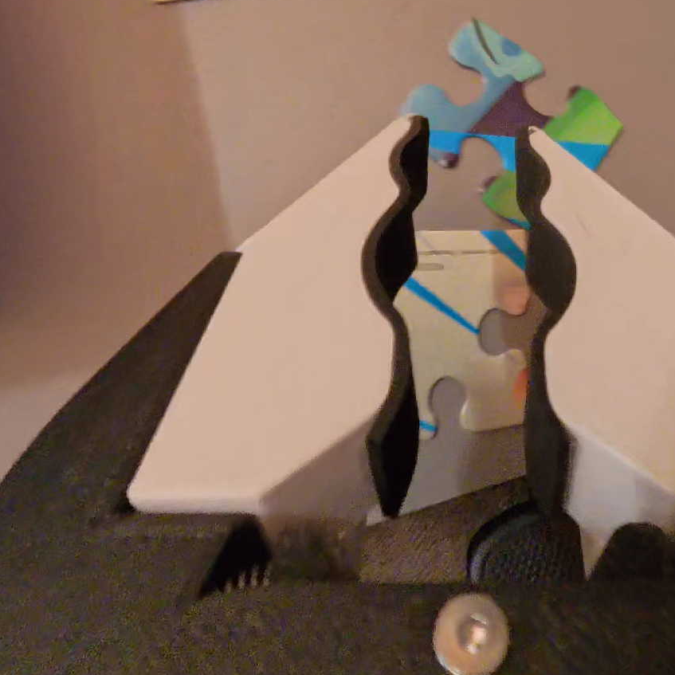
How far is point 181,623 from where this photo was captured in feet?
0.200

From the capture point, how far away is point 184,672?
0.058 m

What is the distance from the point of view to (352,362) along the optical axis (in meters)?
0.082

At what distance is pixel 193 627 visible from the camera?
6.0cm

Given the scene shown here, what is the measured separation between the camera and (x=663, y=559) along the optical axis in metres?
0.059
